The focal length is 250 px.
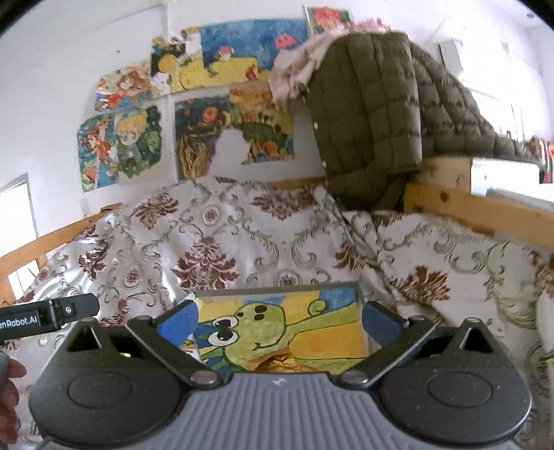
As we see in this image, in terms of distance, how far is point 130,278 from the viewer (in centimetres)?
54.3

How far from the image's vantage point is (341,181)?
2.626ft

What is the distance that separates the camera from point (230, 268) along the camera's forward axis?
592 mm

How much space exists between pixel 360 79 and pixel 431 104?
0.228m

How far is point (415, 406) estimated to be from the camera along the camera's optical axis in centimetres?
4.1

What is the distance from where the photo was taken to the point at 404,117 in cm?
53.3

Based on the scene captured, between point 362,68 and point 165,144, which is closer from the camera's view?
point 362,68

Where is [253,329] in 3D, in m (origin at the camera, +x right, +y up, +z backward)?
(-0.046, -0.156, -0.427)

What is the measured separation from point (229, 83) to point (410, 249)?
3.282 ft

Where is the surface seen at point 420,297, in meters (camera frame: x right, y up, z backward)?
(0.217, -0.089, -0.348)

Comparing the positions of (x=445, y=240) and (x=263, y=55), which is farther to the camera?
(x=263, y=55)

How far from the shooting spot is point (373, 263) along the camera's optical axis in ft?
1.732

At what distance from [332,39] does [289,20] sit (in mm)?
464

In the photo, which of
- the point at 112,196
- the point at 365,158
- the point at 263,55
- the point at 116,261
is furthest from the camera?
the point at 112,196

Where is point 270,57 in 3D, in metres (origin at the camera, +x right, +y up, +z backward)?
(-0.044, 0.834, -0.956)

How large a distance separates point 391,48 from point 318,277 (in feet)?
2.304

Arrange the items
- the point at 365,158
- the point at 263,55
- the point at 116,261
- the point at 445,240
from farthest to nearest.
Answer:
the point at 263,55 → the point at 365,158 → the point at 116,261 → the point at 445,240

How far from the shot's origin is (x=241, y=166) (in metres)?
1.089

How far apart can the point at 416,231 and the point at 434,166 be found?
7.41 inches

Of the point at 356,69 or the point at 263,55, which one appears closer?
the point at 356,69

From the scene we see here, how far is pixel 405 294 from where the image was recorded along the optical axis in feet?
1.292

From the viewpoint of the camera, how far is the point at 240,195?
768 millimetres

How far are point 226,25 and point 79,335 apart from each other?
1350 millimetres
